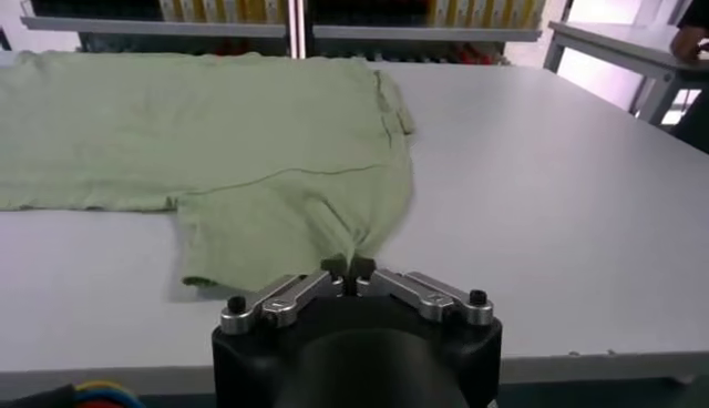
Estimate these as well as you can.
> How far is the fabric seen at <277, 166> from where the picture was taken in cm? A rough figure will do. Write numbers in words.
Thirty-four centimetres
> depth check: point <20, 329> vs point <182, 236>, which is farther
Point <182, 236>
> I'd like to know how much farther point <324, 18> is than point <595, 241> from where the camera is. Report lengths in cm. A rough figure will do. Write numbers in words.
One hundred six centimetres
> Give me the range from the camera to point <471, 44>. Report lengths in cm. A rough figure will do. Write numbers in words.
One hundred sixty-four centimetres
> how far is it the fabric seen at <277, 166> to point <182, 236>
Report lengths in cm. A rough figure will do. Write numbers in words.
Eleven centimetres
